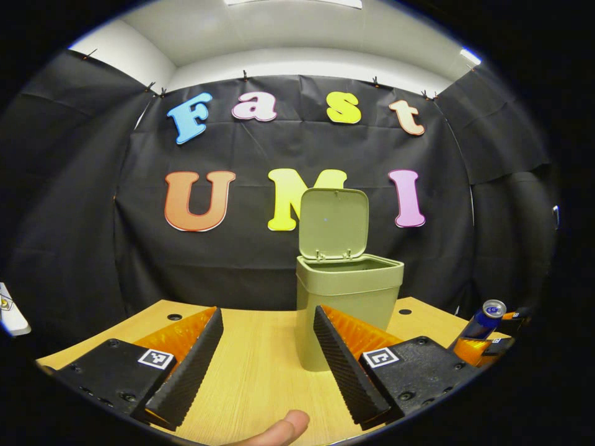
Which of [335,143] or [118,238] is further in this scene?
[335,143]

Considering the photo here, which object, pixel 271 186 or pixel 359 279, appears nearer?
pixel 359 279

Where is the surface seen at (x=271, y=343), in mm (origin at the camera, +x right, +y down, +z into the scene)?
(-52, 336, 400)

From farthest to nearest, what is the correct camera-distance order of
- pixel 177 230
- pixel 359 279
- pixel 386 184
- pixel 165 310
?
pixel 386 184 → pixel 177 230 → pixel 165 310 → pixel 359 279

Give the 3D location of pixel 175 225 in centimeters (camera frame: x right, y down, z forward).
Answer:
(-47.5, 0.7, 67.2)

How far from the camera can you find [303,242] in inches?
18.79

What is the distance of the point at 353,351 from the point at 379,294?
0.788ft

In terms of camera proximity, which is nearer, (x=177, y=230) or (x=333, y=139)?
(x=177, y=230)

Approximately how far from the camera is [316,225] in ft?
1.562

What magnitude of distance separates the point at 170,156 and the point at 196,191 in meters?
0.242

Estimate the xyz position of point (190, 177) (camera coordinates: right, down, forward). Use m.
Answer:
(-0.434, -0.219, 0.711)

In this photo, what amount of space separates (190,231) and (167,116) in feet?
2.308

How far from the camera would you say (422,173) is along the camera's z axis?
0.812m

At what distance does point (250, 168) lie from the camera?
0.784m

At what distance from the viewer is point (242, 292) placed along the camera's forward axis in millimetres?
703

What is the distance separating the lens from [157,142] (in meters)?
0.680

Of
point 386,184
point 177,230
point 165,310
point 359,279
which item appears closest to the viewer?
point 359,279

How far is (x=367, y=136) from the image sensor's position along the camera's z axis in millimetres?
876

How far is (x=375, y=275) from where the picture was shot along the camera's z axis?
28.8 cm

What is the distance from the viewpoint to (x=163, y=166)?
2.237 feet

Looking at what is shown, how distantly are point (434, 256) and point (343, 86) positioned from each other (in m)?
1.128

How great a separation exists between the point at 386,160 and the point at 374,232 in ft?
1.326

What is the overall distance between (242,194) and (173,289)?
1.742 feet
